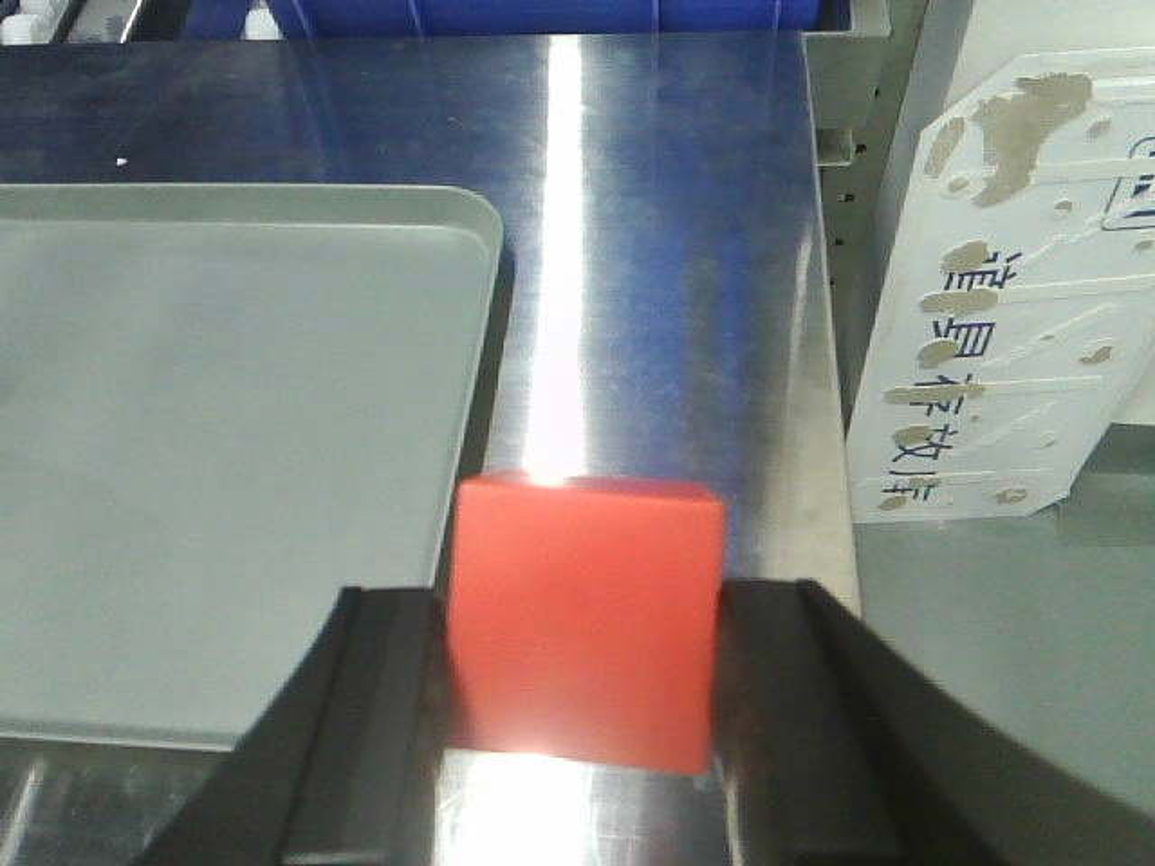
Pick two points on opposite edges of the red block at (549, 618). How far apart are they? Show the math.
True span ≈ 3.1 cm
Edge pixels: (448, 612), (716, 629)
Span in pixels = √((716 - 448)² + (629 - 612)²) = 269 px
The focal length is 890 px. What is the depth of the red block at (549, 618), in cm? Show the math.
Depth = focal length · true span / span in pixels = 890 · 3.1 / 269 = 10.3 cm
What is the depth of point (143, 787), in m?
0.273
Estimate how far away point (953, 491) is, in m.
1.089
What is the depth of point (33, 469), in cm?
34.2
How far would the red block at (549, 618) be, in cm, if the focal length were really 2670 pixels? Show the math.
Depth = focal length · true span / span in pixels = 2670 · 3.1 / 269 = 30.8 cm
